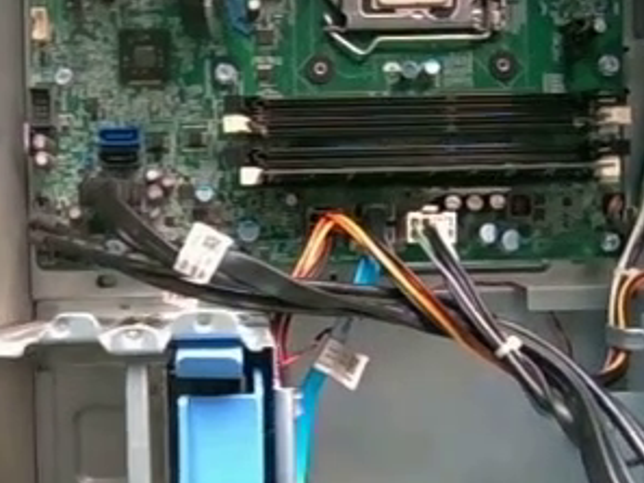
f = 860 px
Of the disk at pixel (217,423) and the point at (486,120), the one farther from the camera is the point at (486,120).
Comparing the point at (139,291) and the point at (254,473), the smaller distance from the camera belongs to the point at (254,473).
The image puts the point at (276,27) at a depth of 35.7 cm.
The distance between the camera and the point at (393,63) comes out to 36.1 cm.
